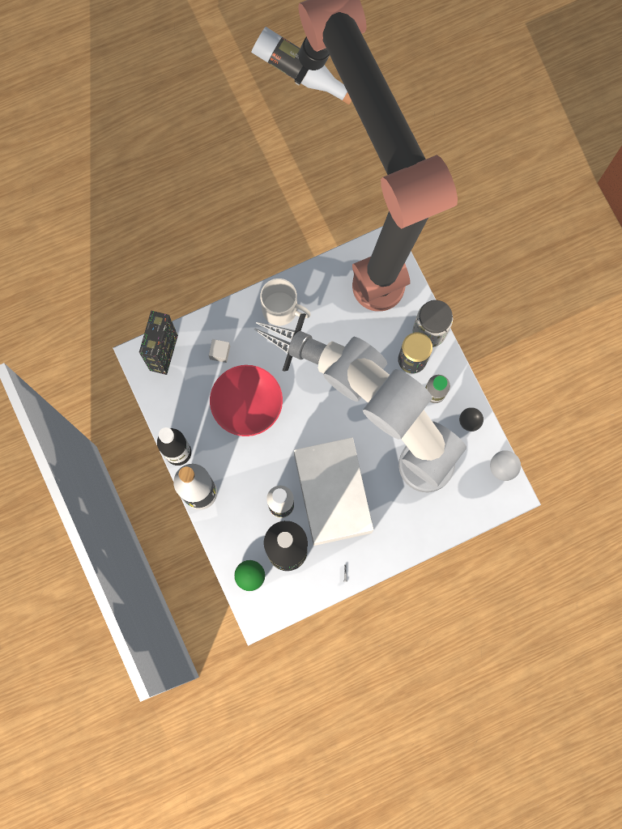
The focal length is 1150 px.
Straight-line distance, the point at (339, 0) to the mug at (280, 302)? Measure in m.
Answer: Around 0.73m
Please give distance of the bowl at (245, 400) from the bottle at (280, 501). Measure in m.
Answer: Around 0.32m
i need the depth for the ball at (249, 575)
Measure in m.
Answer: Around 2.45m
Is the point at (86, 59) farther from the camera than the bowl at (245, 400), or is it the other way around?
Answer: The point at (86, 59)
